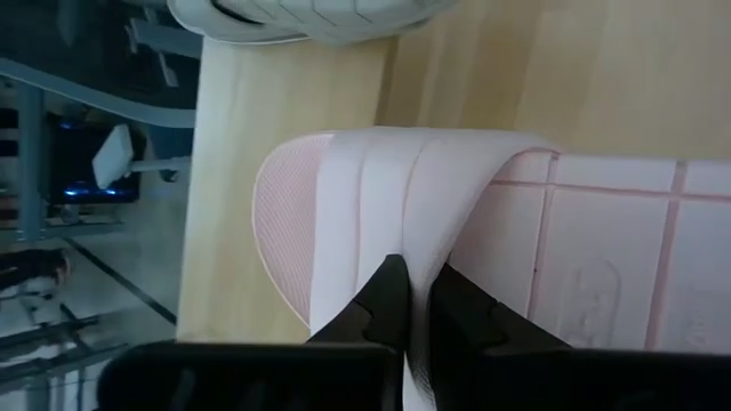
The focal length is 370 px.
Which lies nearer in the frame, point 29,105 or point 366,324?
point 366,324

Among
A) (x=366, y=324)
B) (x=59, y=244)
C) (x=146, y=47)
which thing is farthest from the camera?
(x=59, y=244)

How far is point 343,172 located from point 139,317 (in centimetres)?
286.7

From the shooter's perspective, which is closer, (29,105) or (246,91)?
(246,91)

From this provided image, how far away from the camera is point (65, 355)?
2711mm

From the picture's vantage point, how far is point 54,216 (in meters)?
2.649

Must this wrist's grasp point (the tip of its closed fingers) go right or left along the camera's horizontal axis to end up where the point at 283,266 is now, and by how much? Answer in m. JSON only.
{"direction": "left", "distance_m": 0.046}

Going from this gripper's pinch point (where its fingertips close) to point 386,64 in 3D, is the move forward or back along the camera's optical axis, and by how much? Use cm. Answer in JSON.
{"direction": "forward", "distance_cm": 11.3}

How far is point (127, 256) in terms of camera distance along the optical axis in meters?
2.524

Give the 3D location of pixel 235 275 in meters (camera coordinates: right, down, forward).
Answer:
(-0.110, 0.055, 0.306)

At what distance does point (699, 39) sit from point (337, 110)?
0.251 m

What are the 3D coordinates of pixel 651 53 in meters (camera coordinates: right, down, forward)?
(0.204, -0.113, 0.264)

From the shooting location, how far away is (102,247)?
9.018 ft

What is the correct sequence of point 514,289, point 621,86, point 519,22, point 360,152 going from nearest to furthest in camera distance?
point 514,289 < point 360,152 < point 621,86 < point 519,22

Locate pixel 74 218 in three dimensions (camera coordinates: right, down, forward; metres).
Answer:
(-2.176, 0.067, 2.709)

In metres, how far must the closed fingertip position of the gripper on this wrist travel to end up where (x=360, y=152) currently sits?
0.043

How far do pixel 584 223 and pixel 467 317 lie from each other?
1.98 inches

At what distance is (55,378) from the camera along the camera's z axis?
257.6 centimetres

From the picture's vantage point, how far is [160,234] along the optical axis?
2.263m

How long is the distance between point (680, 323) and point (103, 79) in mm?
1274

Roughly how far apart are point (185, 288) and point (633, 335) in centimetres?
35.1

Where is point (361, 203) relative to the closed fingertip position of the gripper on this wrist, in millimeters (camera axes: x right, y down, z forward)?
(-12, -21, 8)

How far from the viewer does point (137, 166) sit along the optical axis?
115.4cm

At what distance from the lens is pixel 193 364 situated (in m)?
0.034

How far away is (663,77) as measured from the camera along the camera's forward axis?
0.260 m

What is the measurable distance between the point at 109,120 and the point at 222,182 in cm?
294.6

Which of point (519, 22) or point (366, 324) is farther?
point (519, 22)
